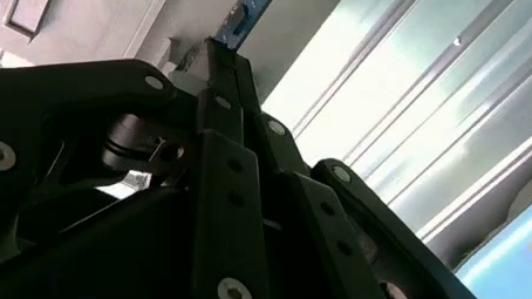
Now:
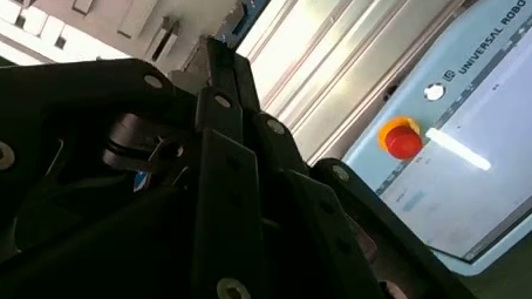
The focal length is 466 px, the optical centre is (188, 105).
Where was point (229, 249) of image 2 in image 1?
on the gripper
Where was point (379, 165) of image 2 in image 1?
[522, 278]
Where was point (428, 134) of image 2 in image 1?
out of view
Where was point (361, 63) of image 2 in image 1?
[499, 114]
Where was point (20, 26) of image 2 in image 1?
out of view
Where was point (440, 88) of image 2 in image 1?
out of view
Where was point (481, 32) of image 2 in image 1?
out of view
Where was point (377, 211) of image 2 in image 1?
on the gripper
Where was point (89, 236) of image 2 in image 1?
on the gripper
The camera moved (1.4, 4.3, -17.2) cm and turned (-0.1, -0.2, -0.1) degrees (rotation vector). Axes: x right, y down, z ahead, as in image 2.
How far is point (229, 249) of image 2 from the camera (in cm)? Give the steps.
Match in image 1: it moves with the camera, so can't triangulate
Estimated depth ≈ 7.5 cm
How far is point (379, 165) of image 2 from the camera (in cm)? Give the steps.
Match in image 1: (522, 278)
Lens distortion: too large to triangulate
Estimated depth ≈ 43.6 cm
